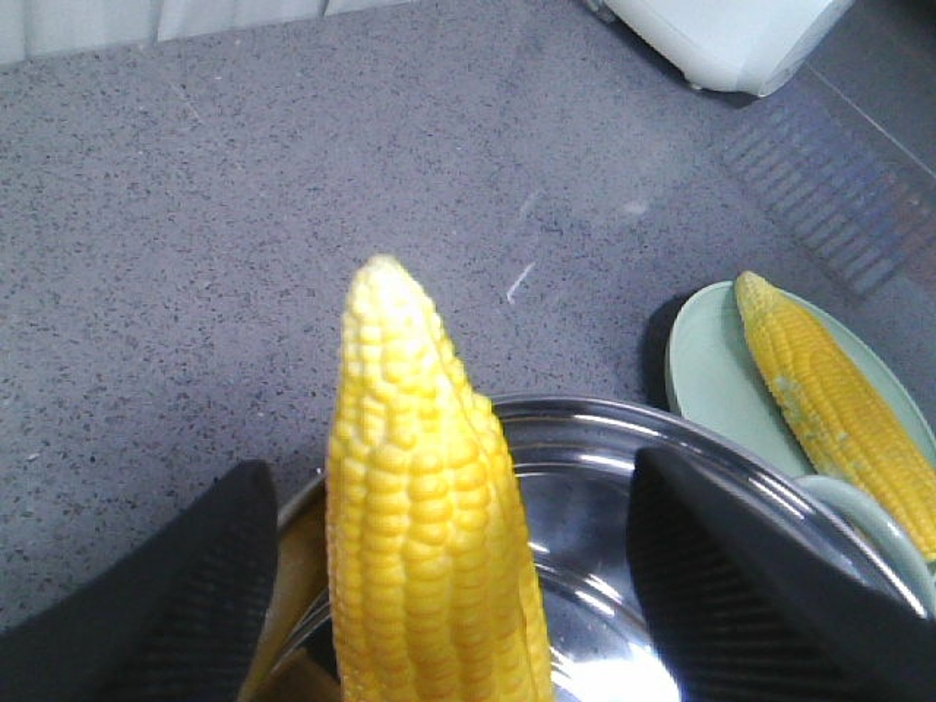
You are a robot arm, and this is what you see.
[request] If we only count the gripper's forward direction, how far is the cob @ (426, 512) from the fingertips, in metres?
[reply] Roughly 0.013 metres.
